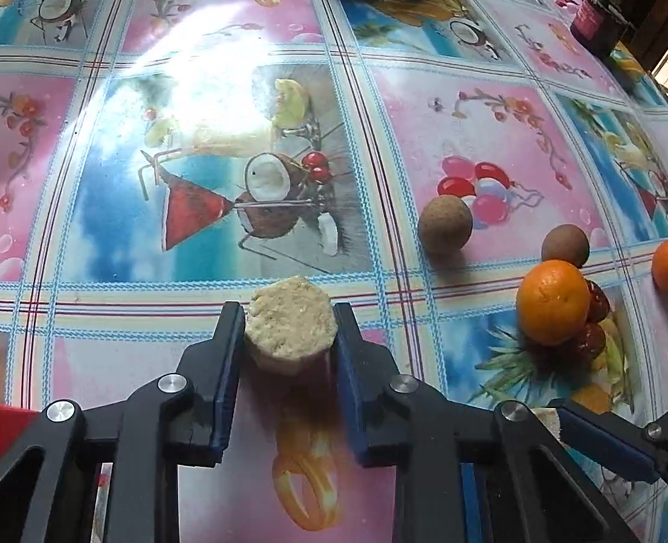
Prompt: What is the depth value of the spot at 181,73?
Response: approximately 16.9 cm

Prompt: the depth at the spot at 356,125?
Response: approximately 17.1 cm

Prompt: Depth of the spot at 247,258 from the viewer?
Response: approximately 13.8 cm

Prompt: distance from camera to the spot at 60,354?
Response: approximately 11.1 cm

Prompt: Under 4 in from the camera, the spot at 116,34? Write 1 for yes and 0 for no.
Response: 0

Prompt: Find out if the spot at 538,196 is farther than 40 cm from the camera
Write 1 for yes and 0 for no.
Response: 0

